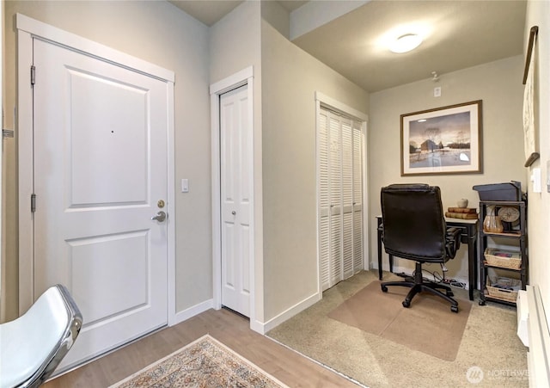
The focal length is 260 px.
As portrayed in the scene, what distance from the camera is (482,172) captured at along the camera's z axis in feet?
9.22

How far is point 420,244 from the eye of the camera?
2.42 m

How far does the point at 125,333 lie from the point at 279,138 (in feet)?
6.13

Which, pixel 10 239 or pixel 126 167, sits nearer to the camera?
pixel 10 239

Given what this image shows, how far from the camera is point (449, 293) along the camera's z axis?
2.46 meters

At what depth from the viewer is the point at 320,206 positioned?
2688mm

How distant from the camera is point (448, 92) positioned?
9.84 feet

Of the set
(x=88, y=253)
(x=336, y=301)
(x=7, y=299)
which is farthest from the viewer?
(x=336, y=301)

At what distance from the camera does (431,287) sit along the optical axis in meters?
2.58

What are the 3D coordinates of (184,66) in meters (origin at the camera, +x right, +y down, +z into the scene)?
(-0.78, -1.10, 2.25)

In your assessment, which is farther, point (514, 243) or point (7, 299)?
point (514, 243)

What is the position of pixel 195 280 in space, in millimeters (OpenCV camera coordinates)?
(-705, 770, 2316)

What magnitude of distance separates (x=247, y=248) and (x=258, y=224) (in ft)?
0.96

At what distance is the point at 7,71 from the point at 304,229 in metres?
2.27

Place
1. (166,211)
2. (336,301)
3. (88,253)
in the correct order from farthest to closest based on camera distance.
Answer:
(336,301) → (166,211) → (88,253)

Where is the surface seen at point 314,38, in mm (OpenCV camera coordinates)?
(338, -1346, 2260)

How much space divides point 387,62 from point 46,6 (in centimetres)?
280

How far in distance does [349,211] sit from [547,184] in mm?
2329

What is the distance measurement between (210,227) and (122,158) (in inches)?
36.9

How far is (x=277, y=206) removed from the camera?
216cm

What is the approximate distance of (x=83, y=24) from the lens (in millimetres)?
1700

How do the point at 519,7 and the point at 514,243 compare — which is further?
the point at 514,243

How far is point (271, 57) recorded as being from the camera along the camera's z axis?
2102 mm
